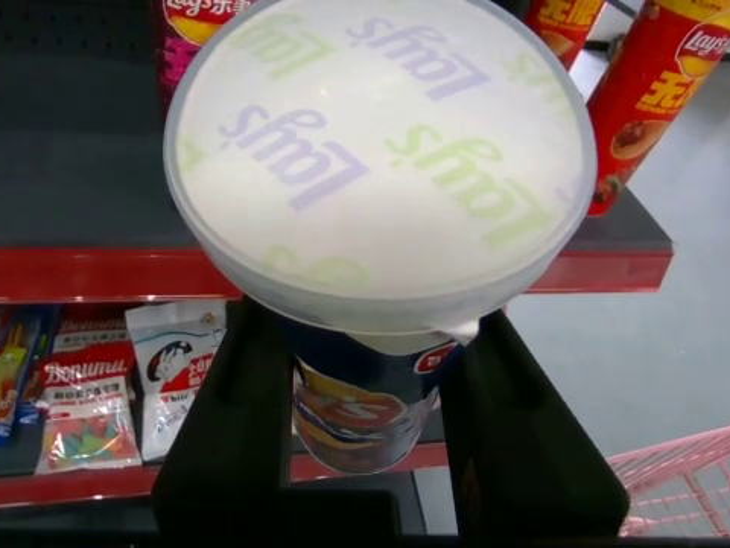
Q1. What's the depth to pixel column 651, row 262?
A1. Its depth is about 18.8 inches.

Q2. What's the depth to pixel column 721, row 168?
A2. Its depth is about 94.2 inches.

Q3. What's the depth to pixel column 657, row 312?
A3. Its depth is about 69.8 inches.

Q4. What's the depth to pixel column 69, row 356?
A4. Its depth is about 26.4 inches.

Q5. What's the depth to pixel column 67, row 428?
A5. Its depth is about 24.6 inches.

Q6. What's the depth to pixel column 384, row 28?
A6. Its depth is about 3.2 inches.

